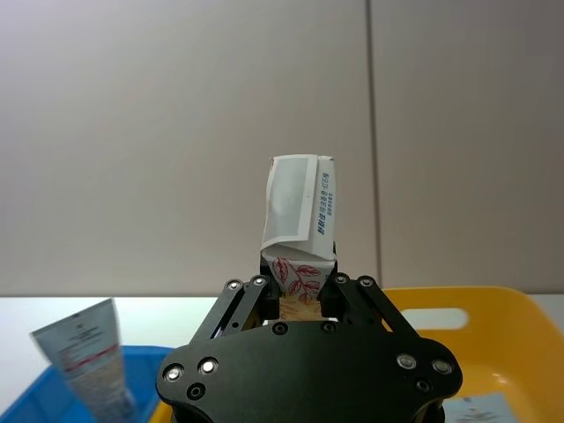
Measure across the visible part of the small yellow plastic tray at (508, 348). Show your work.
Real span ≈ 12.7 cm
Opposite edges: (474, 287), (474, 395)
Span in pixels = 395 - 287 = 108 px
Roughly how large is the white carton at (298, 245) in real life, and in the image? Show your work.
Real span ≈ 6.8 cm
Opposite edges: (298, 155), (298, 298)
Span in pixels = 298 - 155 = 143 px
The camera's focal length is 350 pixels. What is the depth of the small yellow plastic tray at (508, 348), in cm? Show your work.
Depth = focal length * real span / span in pixels = 350 * 12.7 / 108 = 41.2 cm
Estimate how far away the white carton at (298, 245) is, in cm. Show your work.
Depth = focal length * real span / span in pixels = 350 * 6.8 / 143 = 16.6 cm
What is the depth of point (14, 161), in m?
0.570
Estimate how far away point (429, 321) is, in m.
0.513
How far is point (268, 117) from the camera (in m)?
0.473
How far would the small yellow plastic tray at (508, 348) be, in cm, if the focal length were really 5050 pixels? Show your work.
Depth = focal length * real span / span in pixels = 5050 * 12.7 / 108 = 593.8 cm
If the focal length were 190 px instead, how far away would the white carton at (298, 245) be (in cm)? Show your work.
Depth = focal length * real span / span in pixels = 190 * 6.8 / 143 = 9.0 cm
